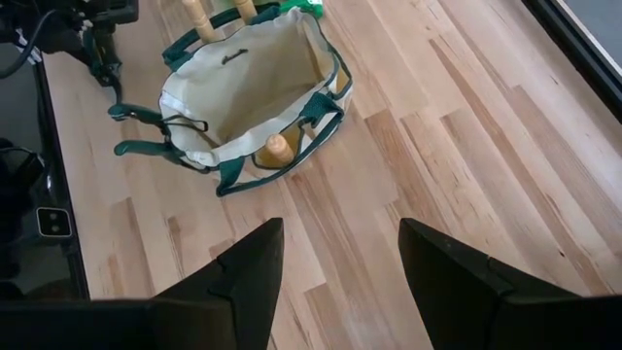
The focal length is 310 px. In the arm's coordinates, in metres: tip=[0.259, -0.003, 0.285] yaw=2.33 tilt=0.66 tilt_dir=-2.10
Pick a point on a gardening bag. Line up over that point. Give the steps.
Gardening bag: pixel (243, 92)
Spot straight below the gripper: (376, 253)
Gap right in the picture ≈ -0.159 m
Gap up in the picture ≈ 0.202 m
Picture right, in the arm's axes = (cos(yaw), sin(yaw)) = (cos(2.33), sin(2.33)) = (-0.688, 0.725)
Picture up, in the arm's axes = (-sin(yaw), cos(yaw)) = (-0.725, -0.688)
Move = gap right · picture right + gap up · picture up = -0.159 · (-0.688, 0.725) + 0.202 · (-0.725, -0.688) = (-0.037, -0.254) m
New position = tip + move = (0.259, -0.003) + (-0.037, -0.254) = (0.222, -0.257) m
Distance to move = √((-0.037)² + (-0.254)²) = 0.257 m
Lined up before moving (within 0.02 m)? 0.257 ≥ 0.02, so no
